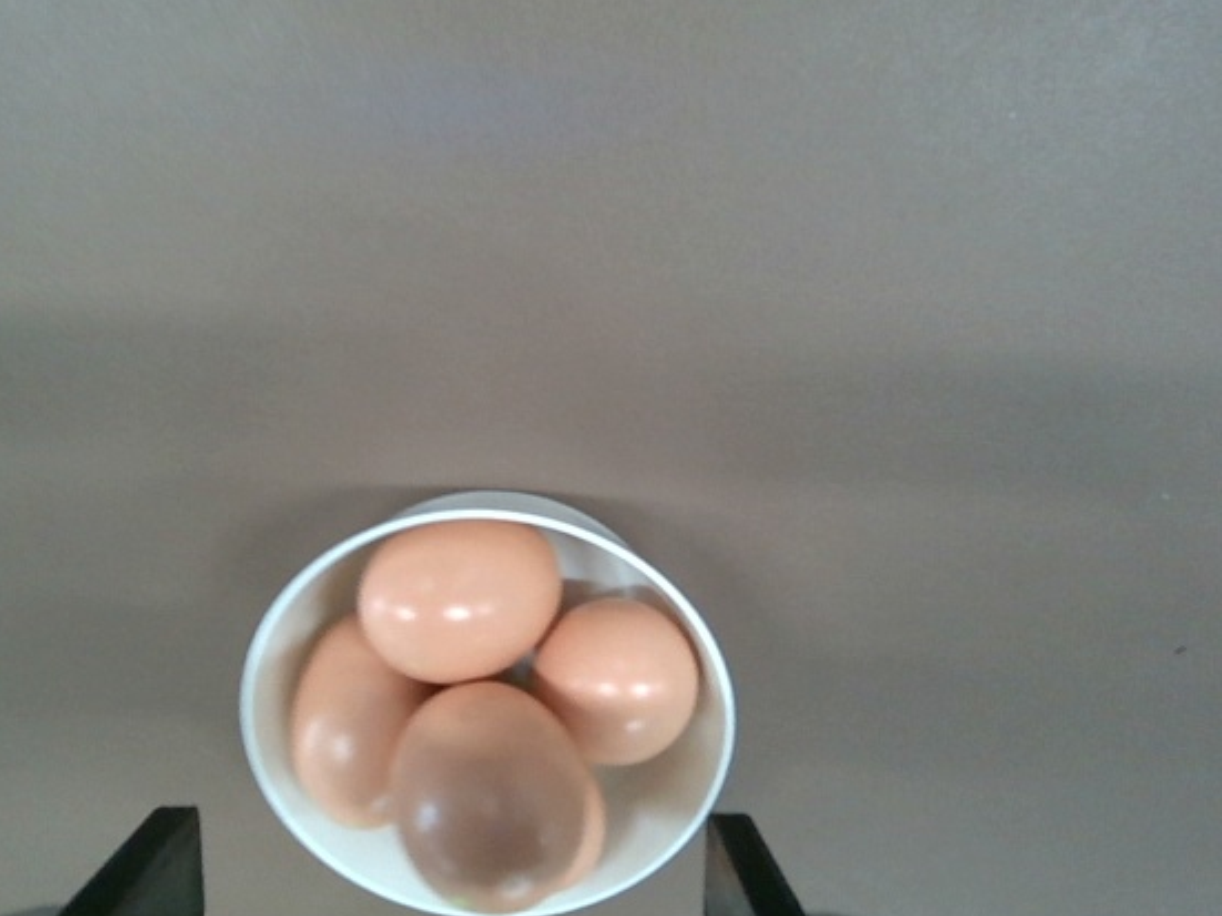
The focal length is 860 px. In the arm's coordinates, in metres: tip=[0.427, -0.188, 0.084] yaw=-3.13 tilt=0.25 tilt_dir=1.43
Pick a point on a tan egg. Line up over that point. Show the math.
Tan egg: at (460, 597)
Where the gripper would land: (473, 730)
Offset right in the image ~ -0.004 m
Offset up in the image ~ 0.025 m
Image right, in the arm's axes = (cos(yaw), sin(yaw)) = (cos(-3.13), sin(-3.13)) = (-1.000, -0.012)
Image up, in the arm's axes = (-sin(yaw), cos(yaw)) = (0.012, -1.000)
Move = offset right * image right + offset up * image up = -0.004 * (-1.000, -0.012) + 0.025 * (0.012, -1.000) = (0.004, -0.025) m
Target = tip + move = (0.427, -0.188) + (0.004, -0.025) = (0.431, -0.213) m
Length of the move = sqrt(0.004**2 + (-0.025)**2) = 0.025 m
Lined up before moving (within 0.02 m)? 0.025 >= 0.02, so no
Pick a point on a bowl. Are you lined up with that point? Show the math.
Bowl: at (662, 797)
Where the gripper would land: (473, 730)
Offset right in the image ~ 0.048 m
Offset up in the image ~ -0.039 m
Image right, in the arm's axes = (cos(yaw), sin(yaw)) = (cos(-3.13), sin(-3.13)) = (-1.000, -0.012)
Image up, in the arm's axes = (-sin(yaw), cos(yaw)) = (0.012, -1.000)
Move = offset right * image right + offset up * image up = 0.048 * (-1.000, -0.012) + (-0.039) * (0.012, -1.000) = (-0.048, 0.038) m
Target = tip + move = (0.427, -0.188) + (-0.048, 0.038) = (0.379, -0.150) m
Length of the move = sqrt((-0.048)**2 + 0.038**2) = 0.061 m
Lined up (within 0.02 m)? 0.061 >= 0.02, so no
